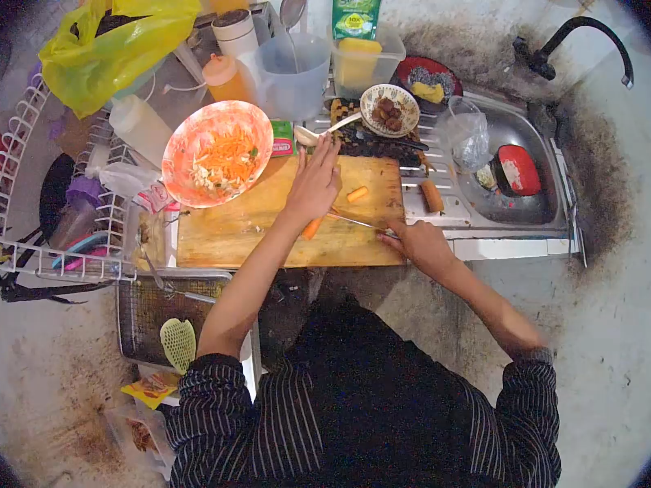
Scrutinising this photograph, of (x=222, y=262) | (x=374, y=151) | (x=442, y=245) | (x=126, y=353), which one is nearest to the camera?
(x=442, y=245)

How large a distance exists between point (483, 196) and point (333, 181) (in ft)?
1.47

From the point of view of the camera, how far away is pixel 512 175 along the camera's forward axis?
563mm

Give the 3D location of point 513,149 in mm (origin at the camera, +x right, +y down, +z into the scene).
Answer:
(568, -291, 561)

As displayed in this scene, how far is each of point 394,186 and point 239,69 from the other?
1.081 ft

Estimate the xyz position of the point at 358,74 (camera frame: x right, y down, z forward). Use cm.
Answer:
(6.6, -33.5, 40.9)

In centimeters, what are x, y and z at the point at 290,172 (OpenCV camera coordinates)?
(-5.8, -12.0, 40.4)

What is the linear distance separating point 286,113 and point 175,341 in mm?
636

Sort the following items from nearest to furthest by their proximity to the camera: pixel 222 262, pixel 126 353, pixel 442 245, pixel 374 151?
pixel 442 245 → pixel 222 262 → pixel 374 151 → pixel 126 353

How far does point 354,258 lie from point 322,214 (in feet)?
0.30

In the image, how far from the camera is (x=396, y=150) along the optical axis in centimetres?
43.9

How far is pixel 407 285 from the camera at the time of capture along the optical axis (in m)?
1.23

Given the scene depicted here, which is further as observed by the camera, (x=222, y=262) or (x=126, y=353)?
(x=126, y=353)

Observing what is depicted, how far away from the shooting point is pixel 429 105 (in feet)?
1.46

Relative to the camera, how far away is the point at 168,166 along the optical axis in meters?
0.32

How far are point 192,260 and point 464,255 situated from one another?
1.628 feet

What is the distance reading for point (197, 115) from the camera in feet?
1.11

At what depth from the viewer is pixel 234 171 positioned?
0.38m

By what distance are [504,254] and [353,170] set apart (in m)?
0.36

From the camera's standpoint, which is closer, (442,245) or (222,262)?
(442,245)

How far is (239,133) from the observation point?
38.3cm

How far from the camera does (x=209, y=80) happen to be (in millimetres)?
304
